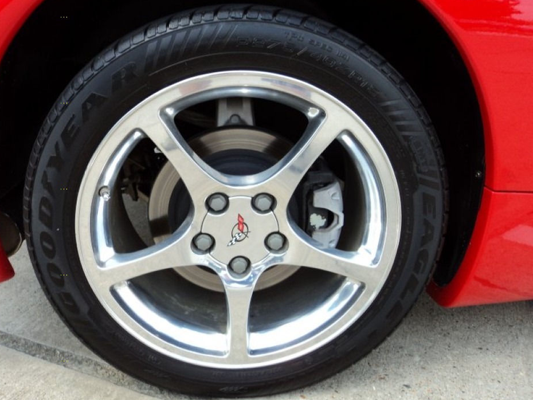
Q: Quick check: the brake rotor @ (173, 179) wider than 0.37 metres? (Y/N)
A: N
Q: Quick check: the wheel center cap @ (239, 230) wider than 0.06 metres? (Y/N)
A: Y
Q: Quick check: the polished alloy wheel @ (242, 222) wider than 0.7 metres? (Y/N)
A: N
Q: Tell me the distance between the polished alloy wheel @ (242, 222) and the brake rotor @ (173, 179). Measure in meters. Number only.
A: 0.18
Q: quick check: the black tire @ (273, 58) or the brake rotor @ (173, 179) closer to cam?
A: black tire
